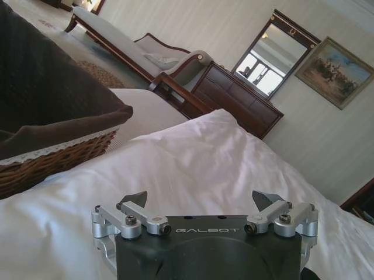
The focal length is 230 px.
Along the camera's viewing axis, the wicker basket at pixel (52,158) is 33.0 centimeters out.
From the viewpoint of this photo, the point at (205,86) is 302.9 centimeters away.
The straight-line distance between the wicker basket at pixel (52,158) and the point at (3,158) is 8.8 centimeters.
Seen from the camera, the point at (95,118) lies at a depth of 37.5 centimeters.
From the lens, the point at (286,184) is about 95.5 centimeters away.
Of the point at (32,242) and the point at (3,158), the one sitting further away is the point at (3,158).
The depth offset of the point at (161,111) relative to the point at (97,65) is -136.6 centimeters.
